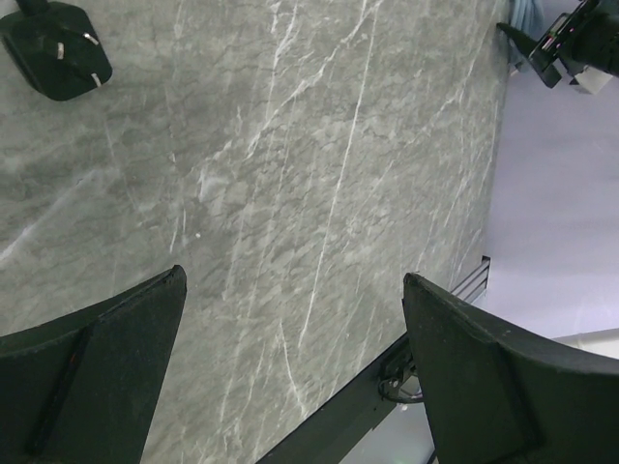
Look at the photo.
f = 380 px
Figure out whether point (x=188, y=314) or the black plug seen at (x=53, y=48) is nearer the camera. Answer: The black plug seen at (x=53, y=48), I think.
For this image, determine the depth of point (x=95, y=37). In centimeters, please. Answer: It's about 17.3 cm away.
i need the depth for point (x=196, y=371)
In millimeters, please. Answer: Roughly 293 mm from the viewpoint.
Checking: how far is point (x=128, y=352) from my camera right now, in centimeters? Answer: Depth: 10.2 cm.
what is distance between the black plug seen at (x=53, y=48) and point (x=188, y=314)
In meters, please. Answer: ~0.180 m
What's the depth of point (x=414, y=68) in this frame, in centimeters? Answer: The depth is 40.8 cm.
